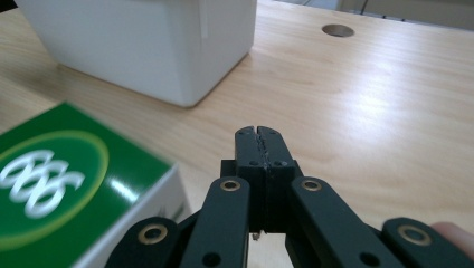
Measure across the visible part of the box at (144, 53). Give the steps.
True size ≈ 23.6 cm
Opposite edges: (50, 53), (246, 53)
Size in pixels = 246 − 50 = 196 px
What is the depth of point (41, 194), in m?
0.094
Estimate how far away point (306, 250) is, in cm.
7.0
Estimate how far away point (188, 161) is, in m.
0.201
